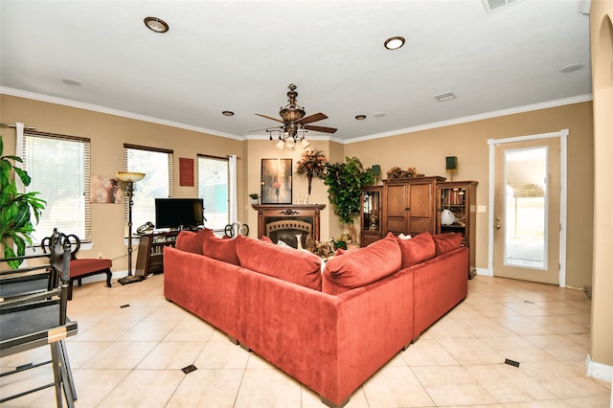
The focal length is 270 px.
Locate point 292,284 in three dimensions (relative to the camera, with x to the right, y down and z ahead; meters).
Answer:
(-0.10, 0.60, 2.01)

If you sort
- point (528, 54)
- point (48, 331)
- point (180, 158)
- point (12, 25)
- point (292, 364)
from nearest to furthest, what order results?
point (48, 331)
point (292, 364)
point (12, 25)
point (528, 54)
point (180, 158)

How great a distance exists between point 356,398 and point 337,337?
546mm

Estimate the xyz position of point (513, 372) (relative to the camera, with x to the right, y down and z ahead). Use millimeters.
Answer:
(1642, 1331, 2168)

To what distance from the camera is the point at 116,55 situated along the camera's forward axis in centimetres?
300

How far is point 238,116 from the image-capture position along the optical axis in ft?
16.7

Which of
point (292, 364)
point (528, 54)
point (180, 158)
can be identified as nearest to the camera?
point (292, 364)

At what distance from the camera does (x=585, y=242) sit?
4133 millimetres

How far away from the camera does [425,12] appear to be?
234cm

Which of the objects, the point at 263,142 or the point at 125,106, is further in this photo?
the point at 263,142

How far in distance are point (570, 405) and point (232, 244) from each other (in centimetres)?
276

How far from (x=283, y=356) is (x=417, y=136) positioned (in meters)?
5.21

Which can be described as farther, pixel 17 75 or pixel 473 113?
pixel 473 113

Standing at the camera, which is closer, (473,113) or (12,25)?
(12,25)

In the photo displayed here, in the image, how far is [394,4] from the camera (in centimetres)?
224

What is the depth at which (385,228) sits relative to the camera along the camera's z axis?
5.65 m

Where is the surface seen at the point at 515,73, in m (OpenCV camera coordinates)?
(2.60, -1.62, 3.40)

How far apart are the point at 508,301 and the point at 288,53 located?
13.8ft

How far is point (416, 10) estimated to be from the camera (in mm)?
2301

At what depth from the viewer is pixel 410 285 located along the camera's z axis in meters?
2.42

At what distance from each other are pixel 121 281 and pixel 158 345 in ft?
8.25

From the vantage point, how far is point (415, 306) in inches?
99.3

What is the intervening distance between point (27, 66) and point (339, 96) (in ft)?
12.9
